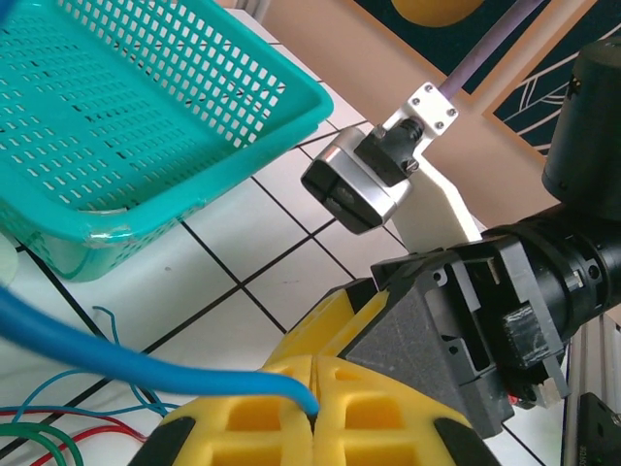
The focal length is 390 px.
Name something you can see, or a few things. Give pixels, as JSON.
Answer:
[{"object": "blue cable", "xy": [115, 357]}]

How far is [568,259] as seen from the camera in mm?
157

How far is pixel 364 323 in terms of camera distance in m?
0.128

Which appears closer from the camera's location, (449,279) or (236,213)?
(449,279)

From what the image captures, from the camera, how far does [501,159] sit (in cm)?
57.2

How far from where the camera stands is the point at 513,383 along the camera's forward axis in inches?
5.42

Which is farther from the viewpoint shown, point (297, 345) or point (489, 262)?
point (297, 345)

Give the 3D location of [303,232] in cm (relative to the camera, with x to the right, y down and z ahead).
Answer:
(-0.5, -0.3, 36.9)

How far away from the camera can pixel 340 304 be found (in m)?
0.181

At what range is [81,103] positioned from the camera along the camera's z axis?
0.332m

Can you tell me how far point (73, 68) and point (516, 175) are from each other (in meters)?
0.575

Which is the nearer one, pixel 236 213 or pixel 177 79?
pixel 236 213

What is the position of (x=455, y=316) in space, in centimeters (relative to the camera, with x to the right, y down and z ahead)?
(5.4, 3.0, 14.0)

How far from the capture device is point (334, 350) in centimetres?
12.7

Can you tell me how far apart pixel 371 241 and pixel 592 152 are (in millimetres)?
268

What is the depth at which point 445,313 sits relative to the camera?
0.140m

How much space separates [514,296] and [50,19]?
1.570ft

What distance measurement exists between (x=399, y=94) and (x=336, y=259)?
37.6cm
